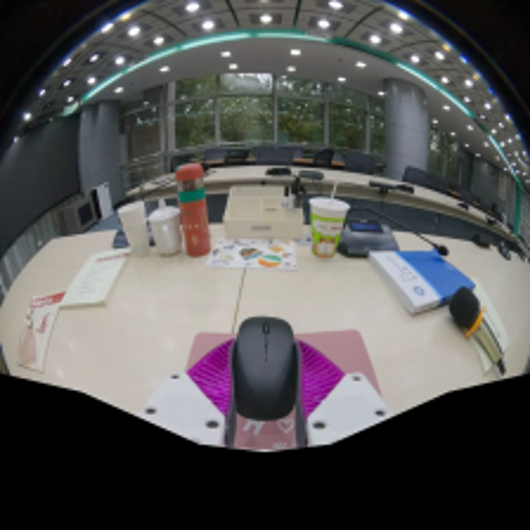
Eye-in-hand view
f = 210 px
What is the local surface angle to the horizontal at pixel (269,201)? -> Approx. 29 degrees
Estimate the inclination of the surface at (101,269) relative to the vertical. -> Approx. 90 degrees
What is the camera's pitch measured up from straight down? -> Approx. 57 degrees
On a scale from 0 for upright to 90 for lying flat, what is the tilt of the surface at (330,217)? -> Approx. 1 degree
